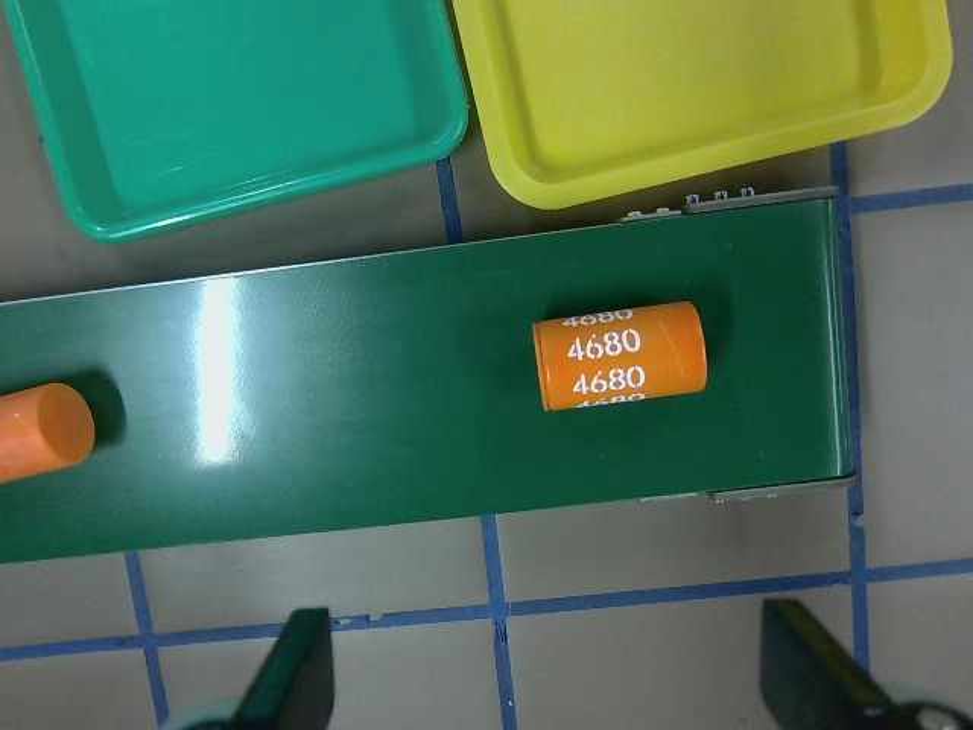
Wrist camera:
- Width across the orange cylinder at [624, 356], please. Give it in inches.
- 1.8 inches
